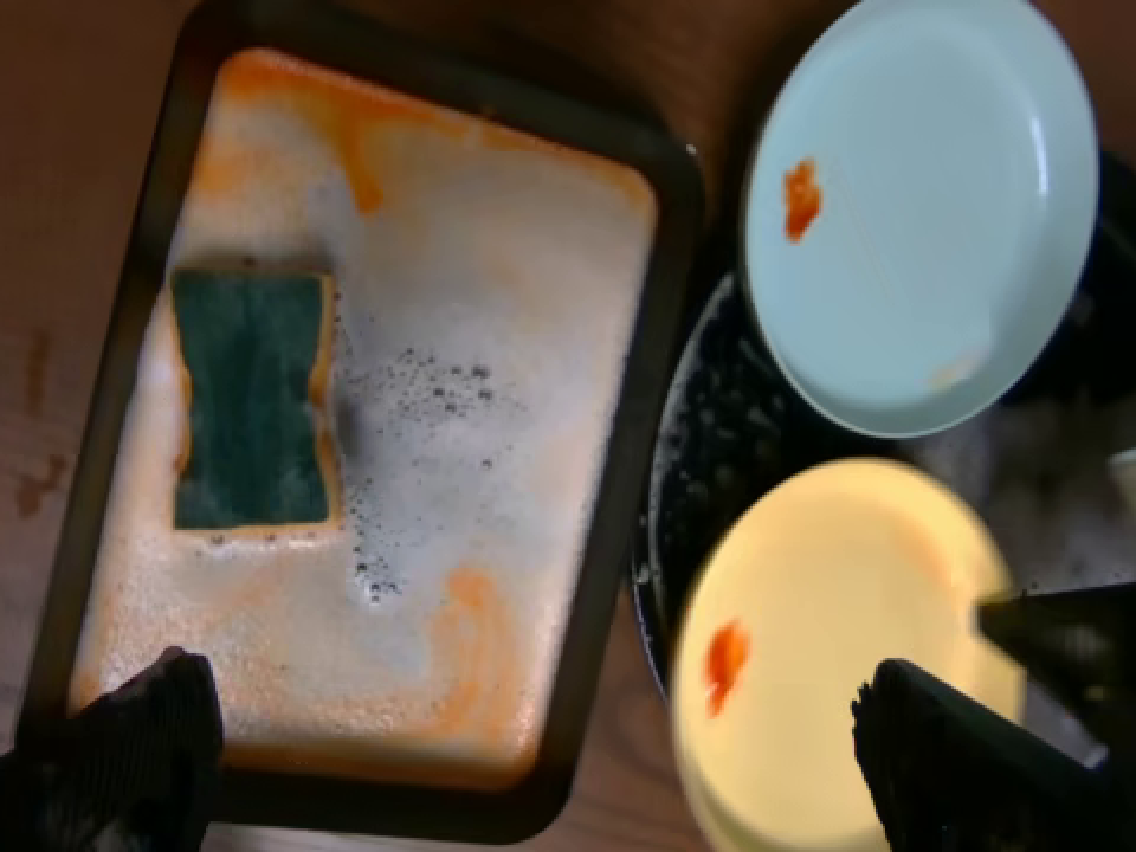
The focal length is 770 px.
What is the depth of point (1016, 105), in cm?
34.5
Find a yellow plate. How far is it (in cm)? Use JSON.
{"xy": [853, 569], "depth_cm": 35.3}
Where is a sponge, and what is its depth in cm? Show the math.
Location: (259, 469)
Edges: (253, 271), (258, 527)
Size in the image = √((258 - 253)² + (527 - 271)²) = 256 px
True size ≈ 8.8 cm
Distance from the camera = focal length × true size / size in the image = 770 × 8.8 / 256 = 26.5 cm
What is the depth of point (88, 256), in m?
0.27
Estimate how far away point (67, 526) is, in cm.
26.5
